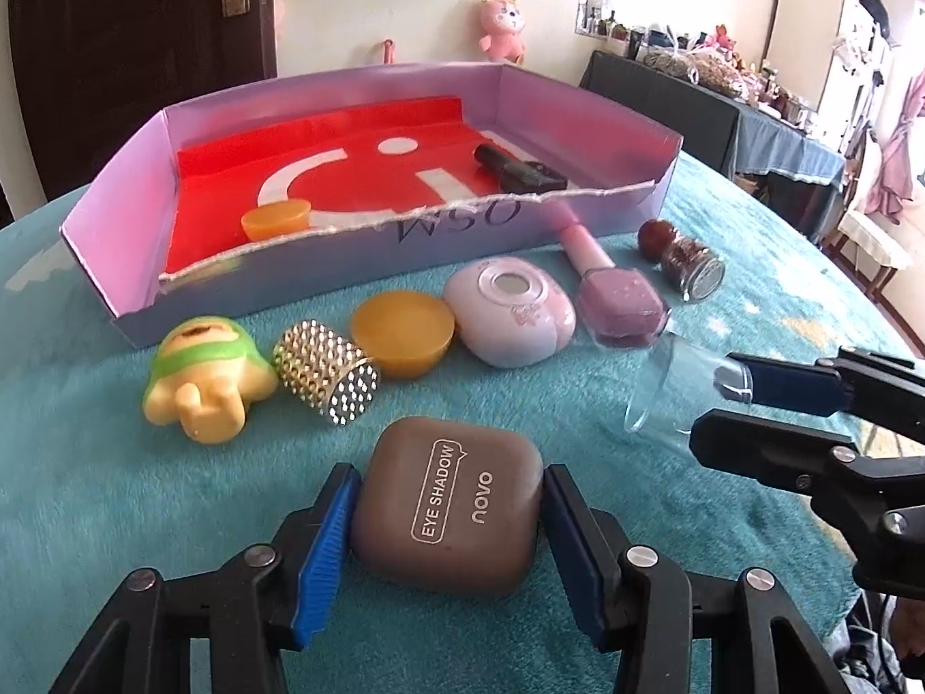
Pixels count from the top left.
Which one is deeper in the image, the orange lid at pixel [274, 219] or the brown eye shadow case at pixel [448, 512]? orange lid
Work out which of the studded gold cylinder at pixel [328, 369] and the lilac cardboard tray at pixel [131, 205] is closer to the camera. studded gold cylinder
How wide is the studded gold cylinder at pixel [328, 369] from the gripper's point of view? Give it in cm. 2.5
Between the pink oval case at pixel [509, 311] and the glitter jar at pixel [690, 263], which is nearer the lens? pink oval case
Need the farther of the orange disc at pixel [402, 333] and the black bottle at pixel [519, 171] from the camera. black bottle
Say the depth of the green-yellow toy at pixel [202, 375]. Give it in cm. 11.0
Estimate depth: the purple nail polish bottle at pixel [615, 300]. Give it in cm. 16.3
